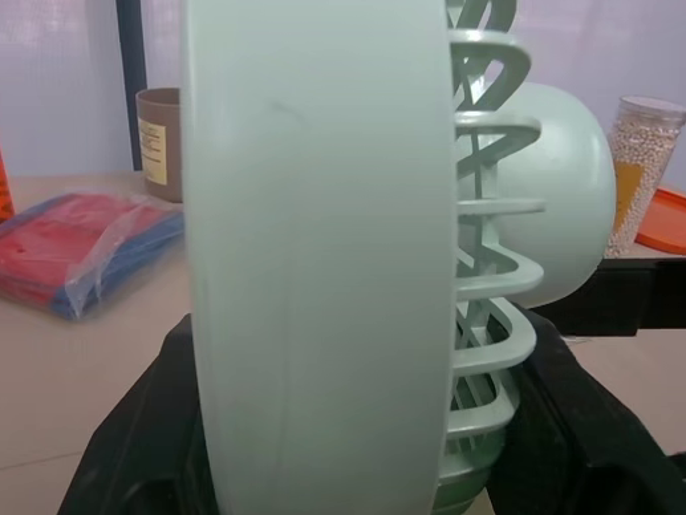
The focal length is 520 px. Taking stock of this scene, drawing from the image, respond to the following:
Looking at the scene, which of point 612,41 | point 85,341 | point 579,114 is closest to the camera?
point 579,114

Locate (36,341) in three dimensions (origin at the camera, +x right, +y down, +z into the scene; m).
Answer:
(-0.196, 0.054, 0.321)

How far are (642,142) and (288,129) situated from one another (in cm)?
48.4

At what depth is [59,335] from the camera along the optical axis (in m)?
0.329

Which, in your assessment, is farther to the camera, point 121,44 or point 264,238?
point 121,44

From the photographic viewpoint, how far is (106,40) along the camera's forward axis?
2.089ft

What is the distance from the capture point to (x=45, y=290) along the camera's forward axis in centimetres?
33.4

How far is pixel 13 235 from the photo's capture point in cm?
37.2

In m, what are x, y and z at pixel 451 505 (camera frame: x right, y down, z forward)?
(0.015, 0.035, 0.072)

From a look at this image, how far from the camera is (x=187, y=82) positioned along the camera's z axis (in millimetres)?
61

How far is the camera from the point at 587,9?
836mm

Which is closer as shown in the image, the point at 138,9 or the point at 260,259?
the point at 260,259

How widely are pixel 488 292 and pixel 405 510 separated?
2.8 cm

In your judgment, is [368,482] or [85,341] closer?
[368,482]

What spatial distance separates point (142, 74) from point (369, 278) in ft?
2.202

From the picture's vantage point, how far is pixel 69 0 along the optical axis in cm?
60.6

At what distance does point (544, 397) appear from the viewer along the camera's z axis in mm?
63

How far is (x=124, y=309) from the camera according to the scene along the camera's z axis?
36.0 centimetres

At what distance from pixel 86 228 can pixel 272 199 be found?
14.92 inches

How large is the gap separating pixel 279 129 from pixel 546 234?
0.057m

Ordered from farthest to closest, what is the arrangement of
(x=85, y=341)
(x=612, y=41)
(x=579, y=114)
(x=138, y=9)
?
1. (x=612, y=41)
2. (x=138, y=9)
3. (x=85, y=341)
4. (x=579, y=114)

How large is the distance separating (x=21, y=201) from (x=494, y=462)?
1.690 feet

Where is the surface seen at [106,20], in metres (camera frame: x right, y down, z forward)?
(-0.288, -0.289, 0.627)
